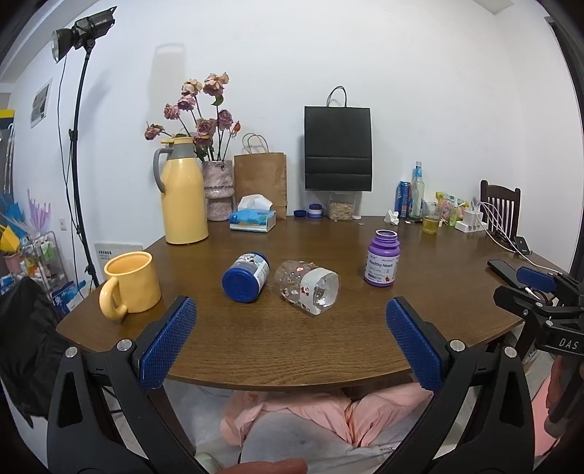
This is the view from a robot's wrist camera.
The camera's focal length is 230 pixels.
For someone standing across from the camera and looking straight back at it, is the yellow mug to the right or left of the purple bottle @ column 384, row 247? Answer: right
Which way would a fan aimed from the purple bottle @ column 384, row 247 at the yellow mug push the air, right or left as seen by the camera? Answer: left
